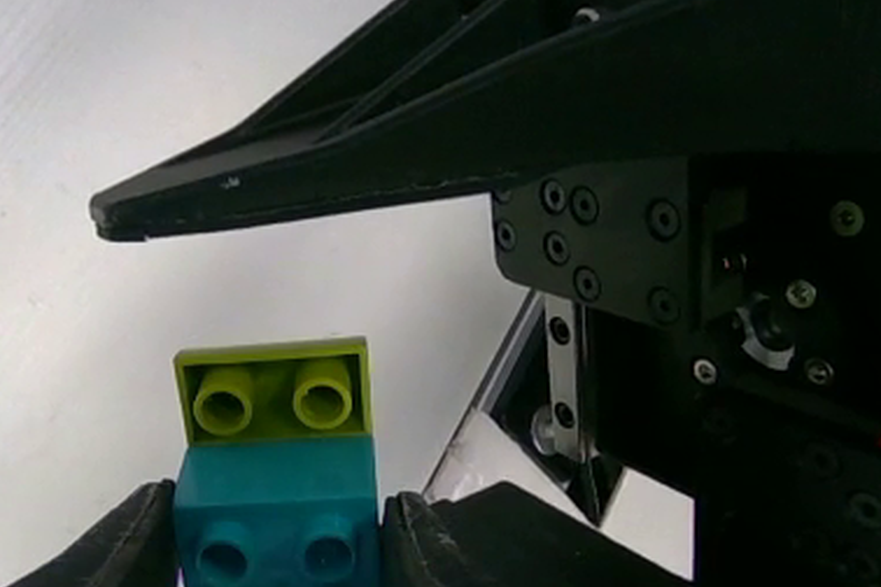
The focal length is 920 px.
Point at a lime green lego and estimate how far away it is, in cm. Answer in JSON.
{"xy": [297, 390], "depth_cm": 14.1}
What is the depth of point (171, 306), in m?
0.398
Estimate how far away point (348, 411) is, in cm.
14.3
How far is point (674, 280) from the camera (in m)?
0.150
